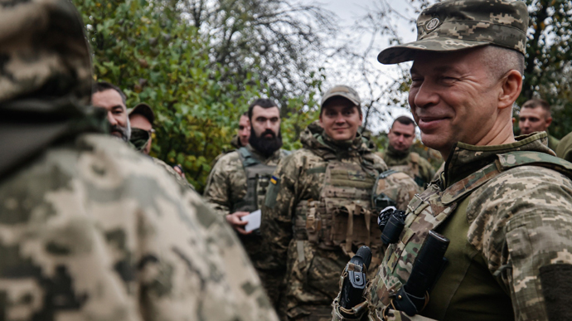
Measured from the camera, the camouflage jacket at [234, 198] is 344 cm away.
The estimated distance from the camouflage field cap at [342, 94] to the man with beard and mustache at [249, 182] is 78 cm.
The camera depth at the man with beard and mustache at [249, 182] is 345 cm.
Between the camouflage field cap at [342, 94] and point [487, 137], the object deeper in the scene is the camouflage field cap at [342, 94].
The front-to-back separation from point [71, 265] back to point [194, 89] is 262 cm.
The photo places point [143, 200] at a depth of 127 cm.
